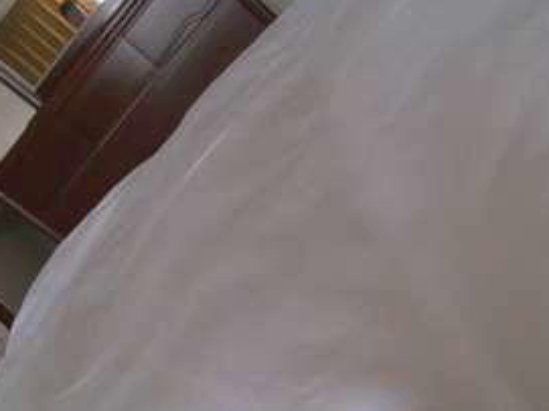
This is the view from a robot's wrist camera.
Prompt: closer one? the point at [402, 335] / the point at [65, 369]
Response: point at [402, 335]

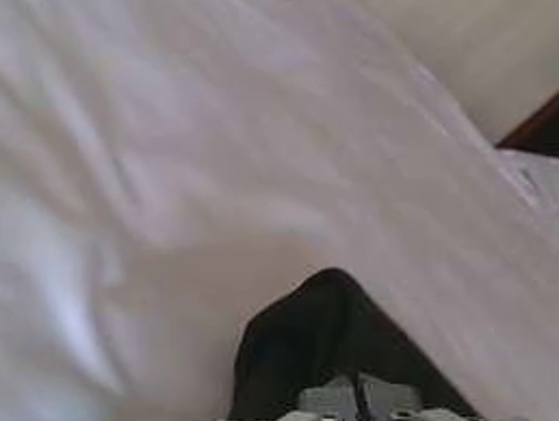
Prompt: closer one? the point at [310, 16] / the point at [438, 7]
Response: point at [310, 16]

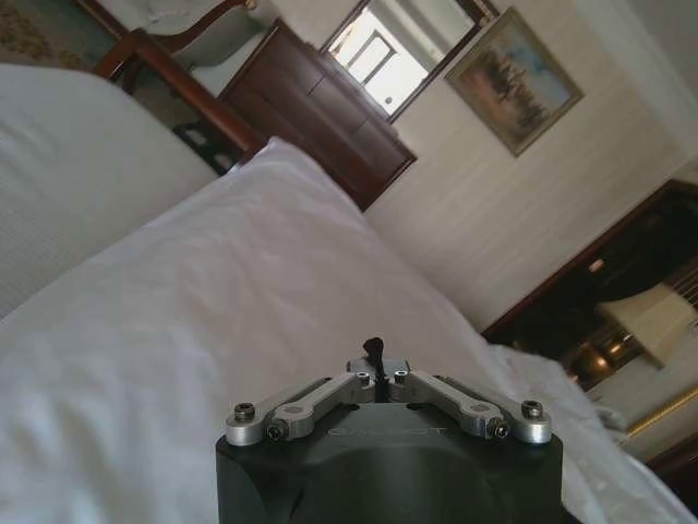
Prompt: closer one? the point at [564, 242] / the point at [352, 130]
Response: point at [352, 130]

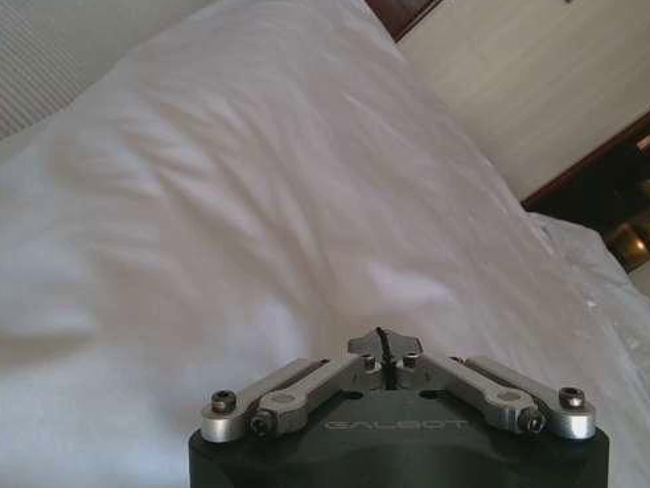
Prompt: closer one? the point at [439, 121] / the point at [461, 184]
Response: point at [461, 184]

